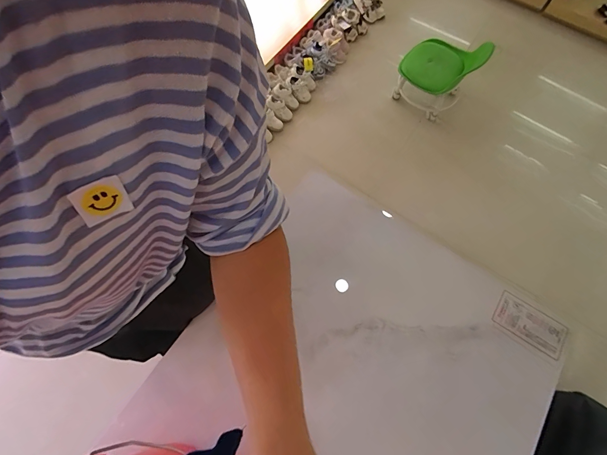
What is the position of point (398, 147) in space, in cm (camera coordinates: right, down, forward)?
(50.0, -42.3, 169.2)

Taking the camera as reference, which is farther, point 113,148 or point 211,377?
point 211,377

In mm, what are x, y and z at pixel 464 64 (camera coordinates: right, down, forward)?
(731, -741, 1428)

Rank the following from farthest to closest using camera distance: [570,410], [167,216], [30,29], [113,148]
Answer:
1. [570,410]
2. [167,216]
3. [113,148]
4. [30,29]

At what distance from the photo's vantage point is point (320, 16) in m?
1.795

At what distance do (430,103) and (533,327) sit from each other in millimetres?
1143

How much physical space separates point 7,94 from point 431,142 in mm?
1702

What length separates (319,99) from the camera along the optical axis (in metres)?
1.737

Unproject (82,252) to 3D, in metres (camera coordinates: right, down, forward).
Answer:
(-0.148, 0.016, 0.230)

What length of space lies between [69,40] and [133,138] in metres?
0.058

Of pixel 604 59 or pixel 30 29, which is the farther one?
pixel 604 59

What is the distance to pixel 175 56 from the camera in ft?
0.596

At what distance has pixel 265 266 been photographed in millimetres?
319

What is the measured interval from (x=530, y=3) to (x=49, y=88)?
8.145 ft

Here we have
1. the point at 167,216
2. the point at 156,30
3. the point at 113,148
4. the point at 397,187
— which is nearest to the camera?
the point at 156,30

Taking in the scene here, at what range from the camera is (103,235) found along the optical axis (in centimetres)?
23.6

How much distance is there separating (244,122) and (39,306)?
190 millimetres

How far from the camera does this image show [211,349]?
699 millimetres

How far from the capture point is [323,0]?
6.074 ft

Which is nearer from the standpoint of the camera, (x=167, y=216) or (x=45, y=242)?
(x=45, y=242)

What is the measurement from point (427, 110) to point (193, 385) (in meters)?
1.481

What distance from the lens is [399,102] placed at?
1691 mm

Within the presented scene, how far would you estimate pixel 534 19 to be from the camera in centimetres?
205.1
